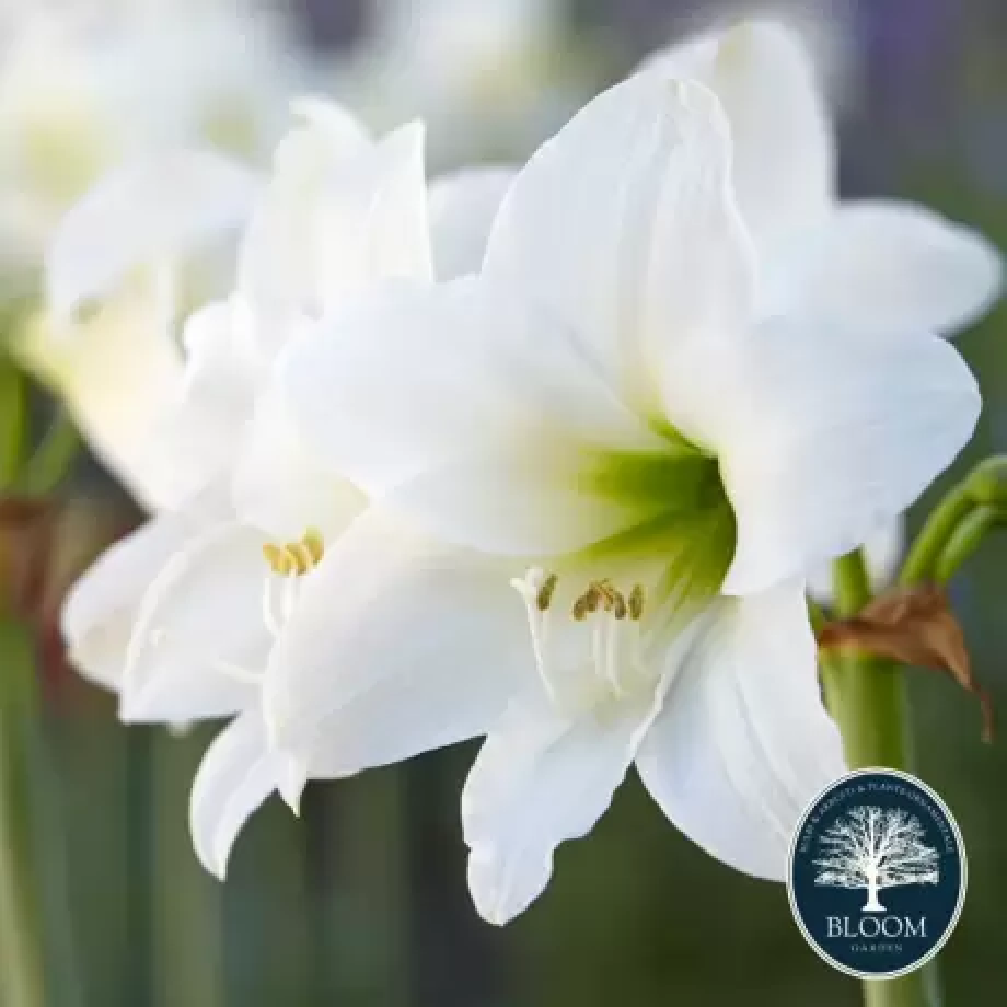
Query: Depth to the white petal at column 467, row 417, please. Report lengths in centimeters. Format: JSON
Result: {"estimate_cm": 47.3}
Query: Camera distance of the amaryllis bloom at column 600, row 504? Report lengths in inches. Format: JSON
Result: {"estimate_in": 19.8}
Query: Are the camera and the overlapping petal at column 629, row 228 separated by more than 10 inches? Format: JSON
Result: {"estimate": true}
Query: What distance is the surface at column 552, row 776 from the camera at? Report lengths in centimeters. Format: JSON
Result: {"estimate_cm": 47.3}
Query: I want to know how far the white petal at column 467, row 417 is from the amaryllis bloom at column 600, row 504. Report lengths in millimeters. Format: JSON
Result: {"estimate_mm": 43}
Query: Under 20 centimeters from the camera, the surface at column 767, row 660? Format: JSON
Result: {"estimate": false}
